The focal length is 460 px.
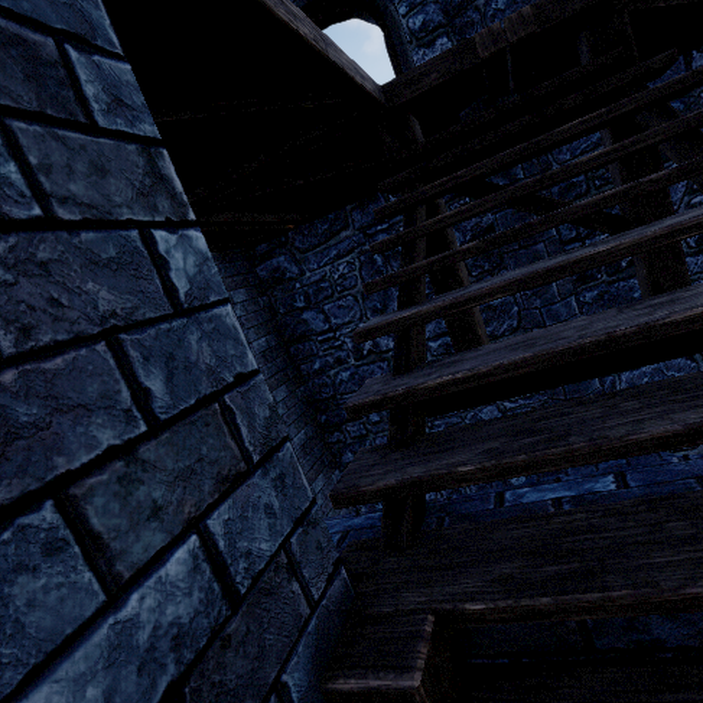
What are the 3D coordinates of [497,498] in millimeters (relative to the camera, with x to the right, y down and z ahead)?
(489, 494, 1505)

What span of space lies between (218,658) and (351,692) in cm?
34

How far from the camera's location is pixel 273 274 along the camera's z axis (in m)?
7.07

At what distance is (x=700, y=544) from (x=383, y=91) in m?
3.14

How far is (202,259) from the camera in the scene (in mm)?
1105

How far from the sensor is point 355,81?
2.57 metres

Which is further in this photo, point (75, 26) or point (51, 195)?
point (75, 26)

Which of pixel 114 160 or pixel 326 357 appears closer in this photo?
pixel 114 160

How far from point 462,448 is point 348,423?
19.4 feet

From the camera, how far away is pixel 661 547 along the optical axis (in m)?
1.00

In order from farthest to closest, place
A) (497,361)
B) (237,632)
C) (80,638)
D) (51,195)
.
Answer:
1. (497,361)
2. (237,632)
3. (51,195)
4. (80,638)

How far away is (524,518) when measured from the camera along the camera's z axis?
1288mm

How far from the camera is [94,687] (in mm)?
635

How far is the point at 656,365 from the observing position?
219 inches

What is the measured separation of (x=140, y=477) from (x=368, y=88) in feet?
8.88

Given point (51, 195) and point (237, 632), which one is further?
point (237, 632)

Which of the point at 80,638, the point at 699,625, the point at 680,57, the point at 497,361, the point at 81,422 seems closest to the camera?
the point at 80,638

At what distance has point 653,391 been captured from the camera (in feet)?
4.35

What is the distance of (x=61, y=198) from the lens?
2.69ft

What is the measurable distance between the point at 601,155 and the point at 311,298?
5135 mm

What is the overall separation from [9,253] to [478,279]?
19.1 feet

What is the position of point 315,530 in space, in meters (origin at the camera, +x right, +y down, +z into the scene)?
(-0.09, 0.46, 1.18)

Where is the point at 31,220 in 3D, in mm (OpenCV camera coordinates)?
(-501, -204, 761)
